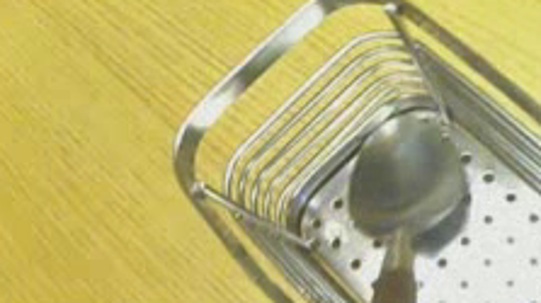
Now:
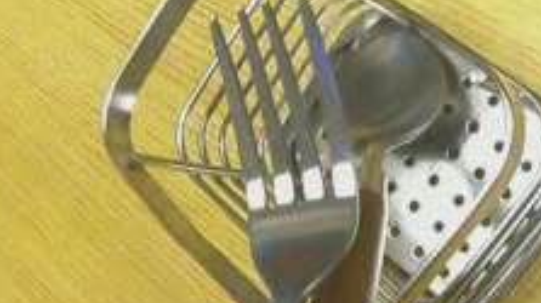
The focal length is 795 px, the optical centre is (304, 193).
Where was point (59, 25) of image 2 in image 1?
[49, 47]
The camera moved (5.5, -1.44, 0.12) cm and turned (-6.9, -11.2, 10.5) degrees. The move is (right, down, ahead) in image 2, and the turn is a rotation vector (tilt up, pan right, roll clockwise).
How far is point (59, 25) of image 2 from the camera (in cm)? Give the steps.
In image 1: (49, 47)
Lens distortion: too large to triangulate
Depth ~ 39.7 cm
